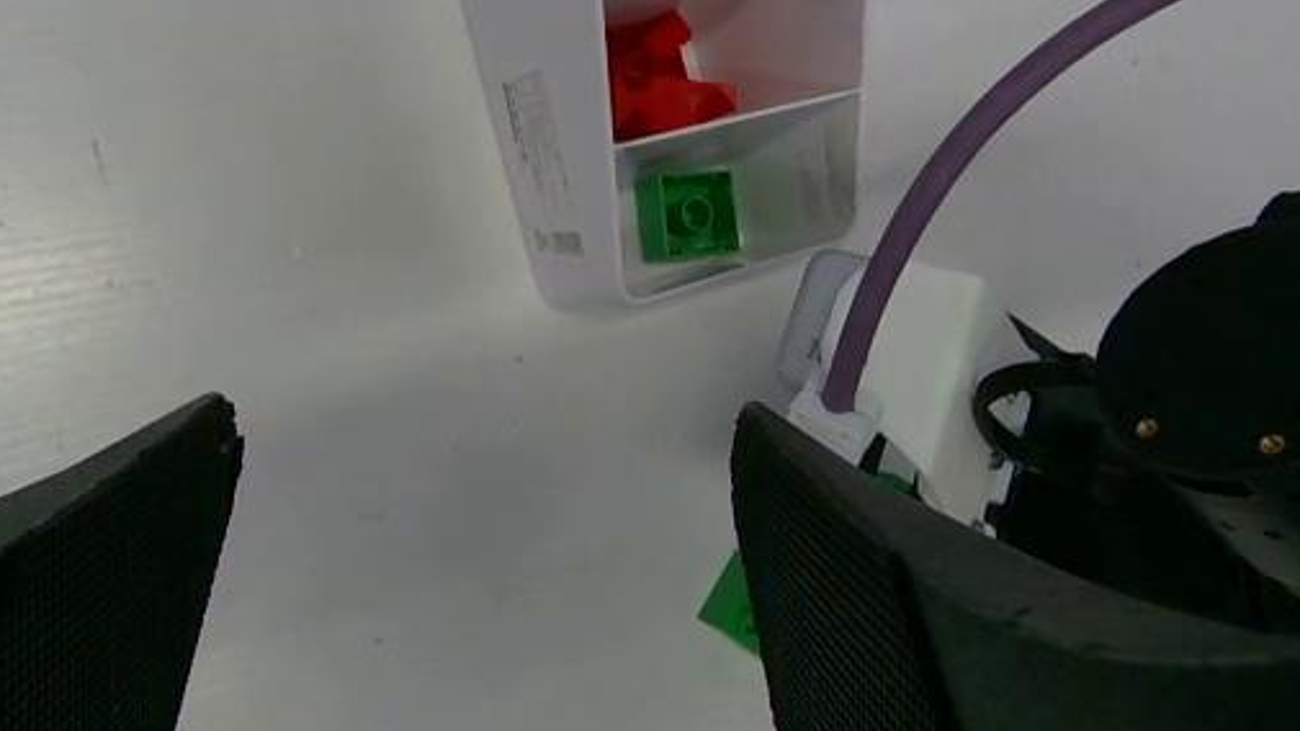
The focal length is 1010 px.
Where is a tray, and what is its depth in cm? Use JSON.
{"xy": [536, 57], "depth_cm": 32.3}
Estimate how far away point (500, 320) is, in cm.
37.5
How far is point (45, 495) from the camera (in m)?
0.103
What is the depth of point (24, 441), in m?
0.320
